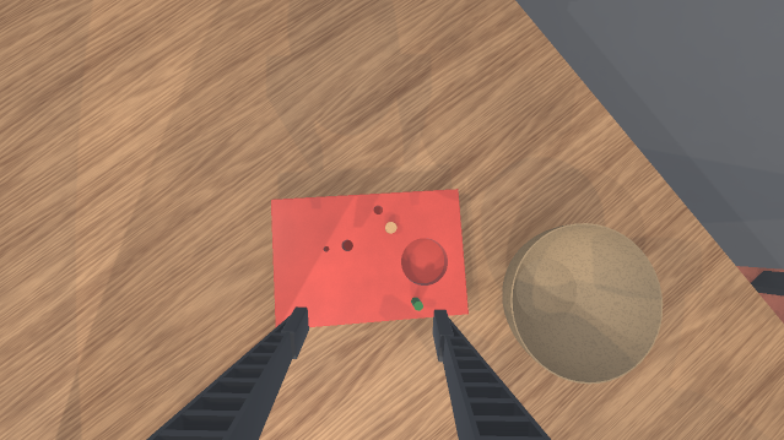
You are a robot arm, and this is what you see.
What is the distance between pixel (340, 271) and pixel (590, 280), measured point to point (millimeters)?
Around 208 mm.

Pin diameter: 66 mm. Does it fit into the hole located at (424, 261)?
No.

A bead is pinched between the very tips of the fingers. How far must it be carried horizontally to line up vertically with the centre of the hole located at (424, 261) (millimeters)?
Around 48 mm.

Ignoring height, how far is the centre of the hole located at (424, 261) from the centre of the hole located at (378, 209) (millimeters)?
Around 54 mm.

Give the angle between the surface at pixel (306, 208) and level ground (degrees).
Around 0 degrees.

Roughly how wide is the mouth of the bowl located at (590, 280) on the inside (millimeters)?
Around 107 mm.

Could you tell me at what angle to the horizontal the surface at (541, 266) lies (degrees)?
Around 1 degree.

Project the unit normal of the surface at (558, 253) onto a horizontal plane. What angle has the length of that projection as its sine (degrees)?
Around 40 degrees.

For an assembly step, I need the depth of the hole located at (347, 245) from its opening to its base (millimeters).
Around 16 mm.

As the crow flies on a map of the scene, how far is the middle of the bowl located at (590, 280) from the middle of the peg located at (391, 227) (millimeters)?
Around 145 mm.

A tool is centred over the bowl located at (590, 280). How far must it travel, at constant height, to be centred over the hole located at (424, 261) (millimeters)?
Around 112 mm.

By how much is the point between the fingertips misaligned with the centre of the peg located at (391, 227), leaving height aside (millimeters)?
Around 55 mm.

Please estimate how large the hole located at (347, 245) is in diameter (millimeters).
Around 9 mm.

